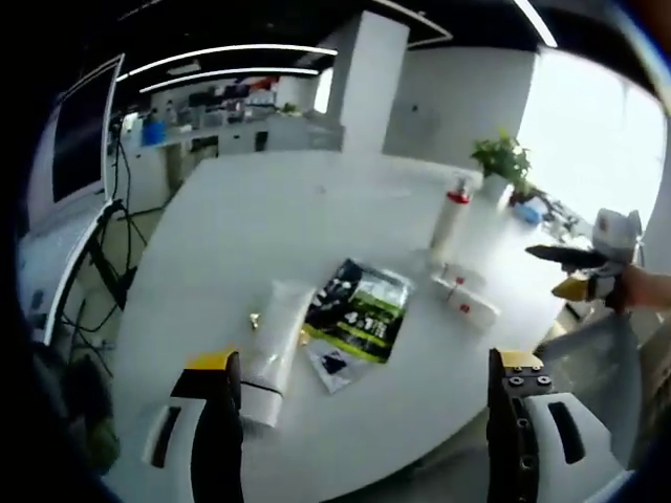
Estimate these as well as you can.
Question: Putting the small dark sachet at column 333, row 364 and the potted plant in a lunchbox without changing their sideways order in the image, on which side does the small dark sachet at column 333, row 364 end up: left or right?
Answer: Left

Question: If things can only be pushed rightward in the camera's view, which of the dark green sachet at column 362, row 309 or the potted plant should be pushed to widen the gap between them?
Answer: The potted plant

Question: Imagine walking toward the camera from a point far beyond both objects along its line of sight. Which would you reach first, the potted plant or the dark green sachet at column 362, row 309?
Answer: The potted plant

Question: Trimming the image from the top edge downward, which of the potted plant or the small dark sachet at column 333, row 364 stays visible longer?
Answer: The small dark sachet

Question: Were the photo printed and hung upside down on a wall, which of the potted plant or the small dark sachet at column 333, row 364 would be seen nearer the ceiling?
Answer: The small dark sachet

